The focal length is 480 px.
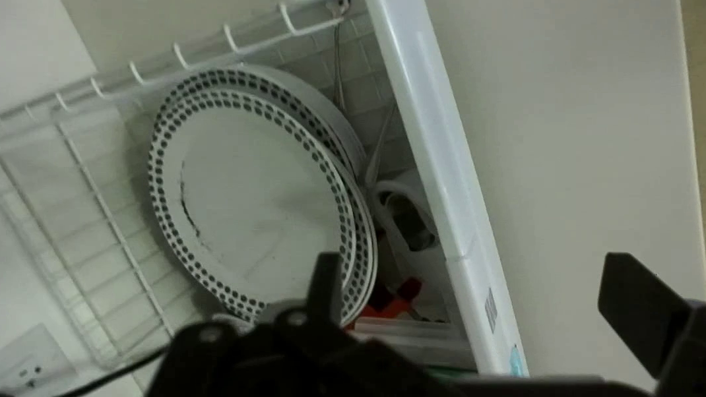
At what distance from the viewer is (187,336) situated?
0.106m

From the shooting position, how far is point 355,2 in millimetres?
333

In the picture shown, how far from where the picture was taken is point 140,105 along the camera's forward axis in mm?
613

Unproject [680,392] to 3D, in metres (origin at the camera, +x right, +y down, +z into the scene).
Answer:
(0.056, 0.033, 0.079)

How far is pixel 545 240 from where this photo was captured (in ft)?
1.582

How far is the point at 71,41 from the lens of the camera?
598 millimetres

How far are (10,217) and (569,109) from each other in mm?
557

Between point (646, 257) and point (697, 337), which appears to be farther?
point (646, 257)

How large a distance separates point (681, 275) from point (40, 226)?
0.651 m

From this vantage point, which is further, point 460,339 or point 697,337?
point 460,339

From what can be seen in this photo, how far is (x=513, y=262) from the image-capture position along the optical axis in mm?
507

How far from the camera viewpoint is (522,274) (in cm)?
50.9

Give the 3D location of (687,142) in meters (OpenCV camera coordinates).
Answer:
(0.282, -0.048, 0.396)

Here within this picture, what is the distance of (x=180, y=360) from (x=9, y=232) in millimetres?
524

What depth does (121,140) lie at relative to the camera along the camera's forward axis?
62.1 cm

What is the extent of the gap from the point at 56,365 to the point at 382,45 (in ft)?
1.609

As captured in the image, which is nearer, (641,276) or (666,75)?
(641,276)
